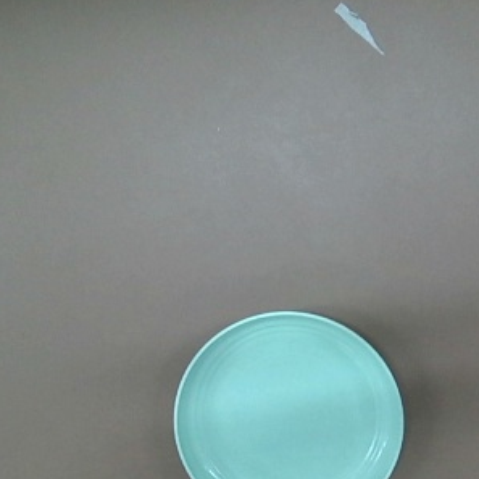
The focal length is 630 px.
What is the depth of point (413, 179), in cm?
52.8
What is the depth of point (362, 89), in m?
0.52
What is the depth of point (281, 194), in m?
0.53
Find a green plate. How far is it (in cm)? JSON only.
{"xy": [287, 402], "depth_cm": 55.5}
